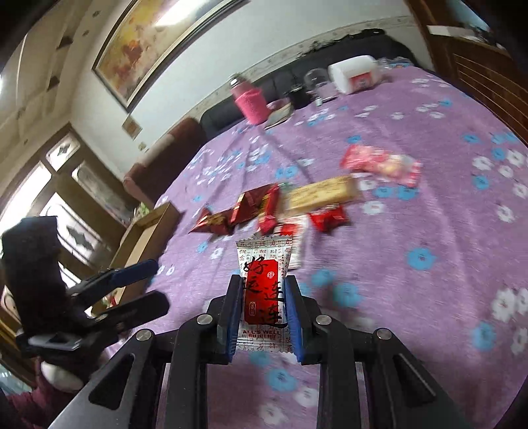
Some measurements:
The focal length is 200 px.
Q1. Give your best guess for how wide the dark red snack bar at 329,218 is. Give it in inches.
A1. 0.8

